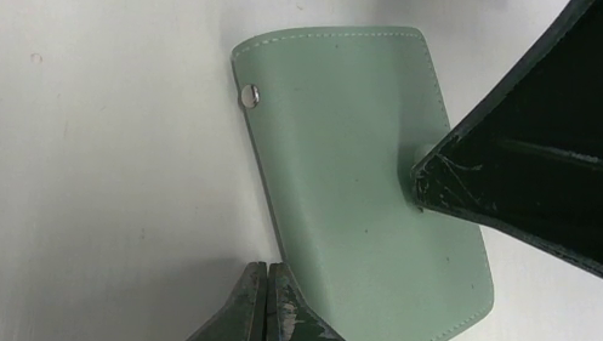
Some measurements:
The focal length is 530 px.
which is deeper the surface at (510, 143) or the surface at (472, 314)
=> The surface at (472, 314).
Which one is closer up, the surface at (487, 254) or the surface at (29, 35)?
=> The surface at (29, 35).
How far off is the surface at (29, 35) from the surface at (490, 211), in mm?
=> ~128 mm.
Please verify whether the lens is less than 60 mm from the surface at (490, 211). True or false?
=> False.
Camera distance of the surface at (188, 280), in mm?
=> ~141 mm.
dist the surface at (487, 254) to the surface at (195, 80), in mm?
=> ~120 mm.
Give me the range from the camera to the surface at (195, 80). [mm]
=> ~156 mm.
